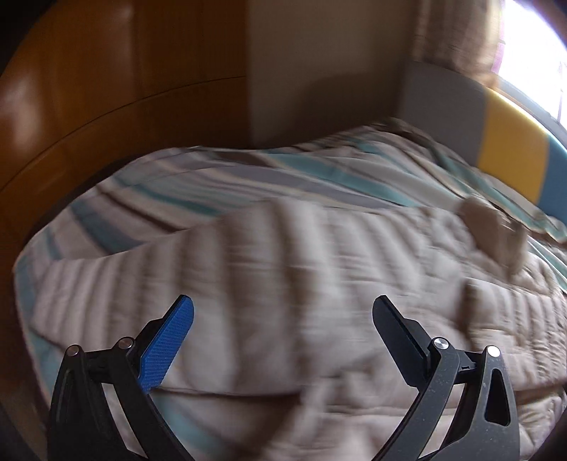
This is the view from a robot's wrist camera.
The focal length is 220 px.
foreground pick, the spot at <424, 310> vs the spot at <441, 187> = spot at <424, 310>
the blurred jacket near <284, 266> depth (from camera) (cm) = 16.0
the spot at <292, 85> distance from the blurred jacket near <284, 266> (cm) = 127.4
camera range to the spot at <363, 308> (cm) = 15.2
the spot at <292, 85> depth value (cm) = 105.7
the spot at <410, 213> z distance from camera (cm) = 24.8
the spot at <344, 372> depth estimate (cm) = 12.1
